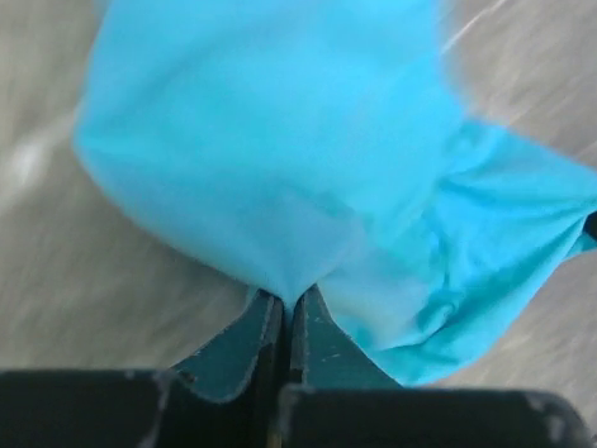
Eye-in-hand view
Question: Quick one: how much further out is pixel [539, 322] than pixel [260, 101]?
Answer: Pixel [539, 322] is 18.1 centimetres farther back.

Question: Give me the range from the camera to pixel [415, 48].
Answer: Estimated at 29.7 centimetres.

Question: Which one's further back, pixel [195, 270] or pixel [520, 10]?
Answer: The more distant is pixel [520, 10].

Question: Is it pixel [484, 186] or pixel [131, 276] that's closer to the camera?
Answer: It's pixel [131, 276].

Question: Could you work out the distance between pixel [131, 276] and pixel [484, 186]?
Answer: ~20.4 centimetres

